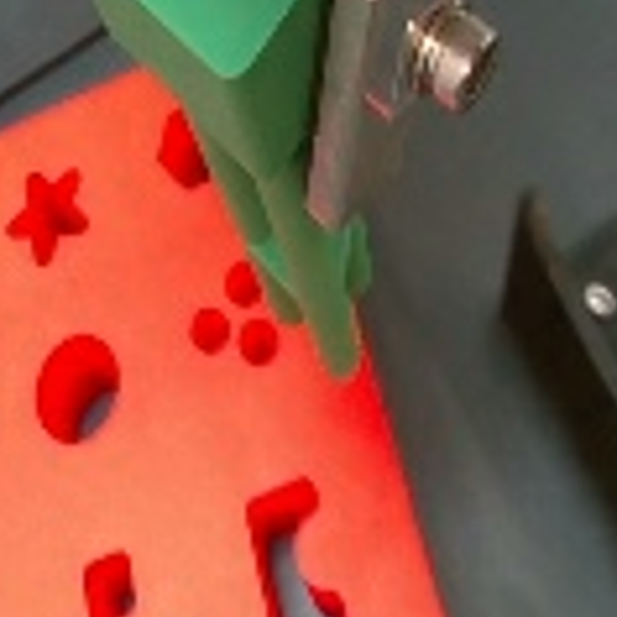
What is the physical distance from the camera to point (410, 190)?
39.2 centimetres

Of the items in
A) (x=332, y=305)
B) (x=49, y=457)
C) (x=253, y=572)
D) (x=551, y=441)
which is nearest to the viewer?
(x=332, y=305)

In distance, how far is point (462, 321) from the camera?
14.56 inches

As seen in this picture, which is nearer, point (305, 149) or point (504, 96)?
point (305, 149)

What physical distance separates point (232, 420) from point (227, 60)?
21.6 cm

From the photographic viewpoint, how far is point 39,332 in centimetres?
33.4

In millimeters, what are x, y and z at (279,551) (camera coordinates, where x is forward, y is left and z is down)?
(337, 12, 74)

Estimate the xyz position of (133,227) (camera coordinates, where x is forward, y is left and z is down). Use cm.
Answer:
(34.4, 7.5, -2.6)

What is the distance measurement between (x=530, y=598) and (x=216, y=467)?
127 millimetres

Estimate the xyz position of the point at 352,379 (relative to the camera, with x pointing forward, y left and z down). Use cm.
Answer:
(31.4, -1.6, 2.0)

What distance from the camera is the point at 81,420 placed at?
1.191 ft

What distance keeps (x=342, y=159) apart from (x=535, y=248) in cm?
19.7

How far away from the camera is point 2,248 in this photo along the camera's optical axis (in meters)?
0.349

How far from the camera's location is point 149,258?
0.339m

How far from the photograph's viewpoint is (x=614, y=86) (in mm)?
398

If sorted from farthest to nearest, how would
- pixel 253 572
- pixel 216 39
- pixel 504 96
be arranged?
pixel 504 96 > pixel 253 572 > pixel 216 39

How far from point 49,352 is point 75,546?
0.062m

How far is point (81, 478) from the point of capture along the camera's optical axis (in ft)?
1.026

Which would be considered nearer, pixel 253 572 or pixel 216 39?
pixel 216 39

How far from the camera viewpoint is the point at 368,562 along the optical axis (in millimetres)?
293

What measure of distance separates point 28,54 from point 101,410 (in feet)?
0.539

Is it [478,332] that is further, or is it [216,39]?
[478,332]

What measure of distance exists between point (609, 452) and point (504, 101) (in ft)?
0.461
